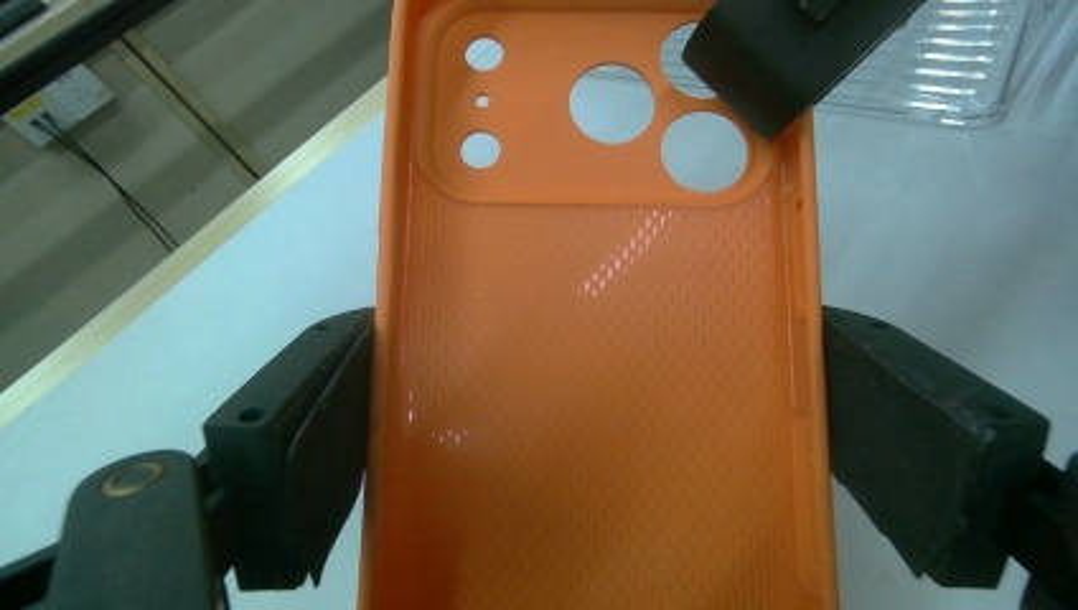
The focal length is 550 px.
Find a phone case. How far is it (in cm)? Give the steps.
Location: (601, 476)
Edges: (380, 305), (819, 305)
Apparent span = 819 − 380 = 439 px
Physical span ≈ 6.9 cm
Depth = focal length × physical span / apparent span = 550 × 6.9 / 439 = 8.6 cm
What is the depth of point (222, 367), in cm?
28.3
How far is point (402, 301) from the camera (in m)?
0.092
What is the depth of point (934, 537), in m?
0.063
